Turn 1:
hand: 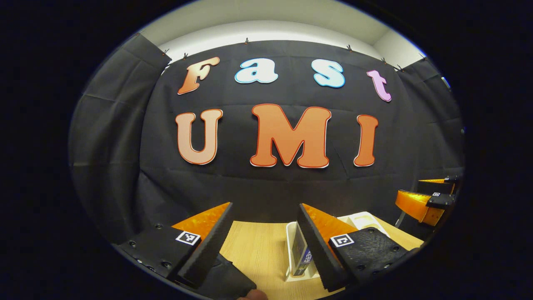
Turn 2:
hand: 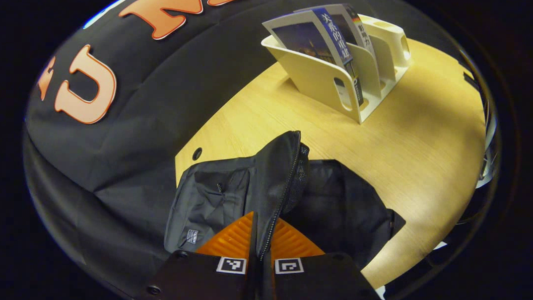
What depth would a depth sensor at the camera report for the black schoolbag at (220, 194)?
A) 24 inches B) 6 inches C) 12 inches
C)
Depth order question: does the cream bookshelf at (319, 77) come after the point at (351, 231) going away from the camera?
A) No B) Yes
B)
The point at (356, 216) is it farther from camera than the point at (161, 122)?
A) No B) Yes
A)
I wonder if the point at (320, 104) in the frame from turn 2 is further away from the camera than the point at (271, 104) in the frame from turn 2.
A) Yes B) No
B)
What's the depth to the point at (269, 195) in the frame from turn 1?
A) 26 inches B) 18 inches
A)
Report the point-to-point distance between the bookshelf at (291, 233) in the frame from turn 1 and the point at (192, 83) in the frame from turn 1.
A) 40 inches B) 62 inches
A)
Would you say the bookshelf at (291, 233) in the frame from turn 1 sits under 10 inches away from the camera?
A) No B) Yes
A)
